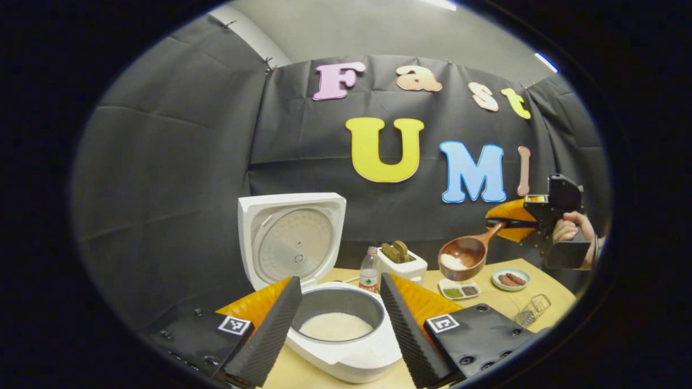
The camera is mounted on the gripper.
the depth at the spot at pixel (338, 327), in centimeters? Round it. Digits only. 35
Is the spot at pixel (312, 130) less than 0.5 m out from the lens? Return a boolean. false
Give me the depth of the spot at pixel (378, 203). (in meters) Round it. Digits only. 0.79
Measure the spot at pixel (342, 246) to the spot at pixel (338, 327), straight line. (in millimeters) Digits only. 487
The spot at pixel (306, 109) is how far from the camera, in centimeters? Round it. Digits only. 82
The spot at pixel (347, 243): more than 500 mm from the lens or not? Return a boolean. true
